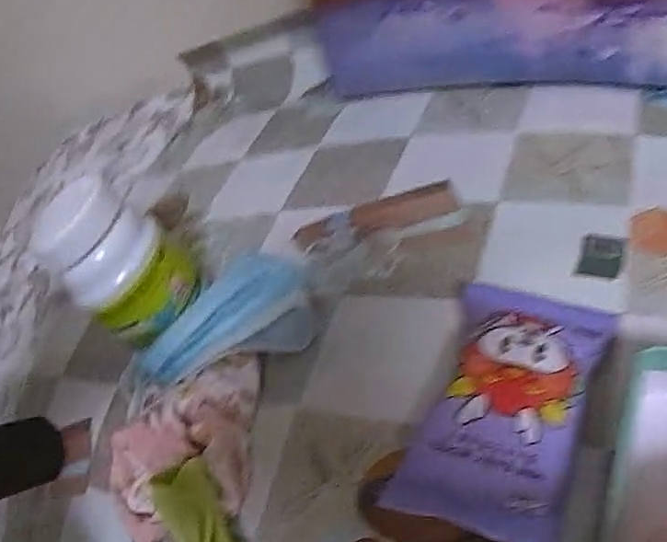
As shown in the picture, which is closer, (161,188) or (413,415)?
(413,415)

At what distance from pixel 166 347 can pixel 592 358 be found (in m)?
0.19

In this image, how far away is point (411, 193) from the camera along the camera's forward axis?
1.016 ft

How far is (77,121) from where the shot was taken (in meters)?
0.70

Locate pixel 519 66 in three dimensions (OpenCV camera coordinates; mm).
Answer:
(109, -138, 336)

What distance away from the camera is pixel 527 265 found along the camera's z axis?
0.25m

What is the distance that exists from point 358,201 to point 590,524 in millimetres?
217

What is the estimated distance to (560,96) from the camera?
1.057ft

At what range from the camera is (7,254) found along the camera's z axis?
0.55m

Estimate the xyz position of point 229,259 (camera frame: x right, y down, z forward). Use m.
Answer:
(-0.063, -0.009, 0.342)

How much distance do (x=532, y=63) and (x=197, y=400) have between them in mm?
276

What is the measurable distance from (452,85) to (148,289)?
0.23 m

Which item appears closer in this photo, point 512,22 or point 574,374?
point 574,374

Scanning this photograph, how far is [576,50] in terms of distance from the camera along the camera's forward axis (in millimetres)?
311

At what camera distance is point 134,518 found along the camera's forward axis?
23.0 cm

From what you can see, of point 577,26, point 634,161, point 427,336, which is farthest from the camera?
point 577,26

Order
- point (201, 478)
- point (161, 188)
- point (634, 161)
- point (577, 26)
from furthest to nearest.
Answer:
1. point (161, 188)
2. point (577, 26)
3. point (634, 161)
4. point (201, 478)

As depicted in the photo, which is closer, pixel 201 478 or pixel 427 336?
pixel 201 478

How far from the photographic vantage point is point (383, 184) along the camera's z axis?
326mm

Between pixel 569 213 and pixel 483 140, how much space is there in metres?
0.08

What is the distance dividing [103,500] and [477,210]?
0.25 m

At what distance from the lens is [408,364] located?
0.782 ft

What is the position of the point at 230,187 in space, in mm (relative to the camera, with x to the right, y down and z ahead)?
(-73, -62, 397)
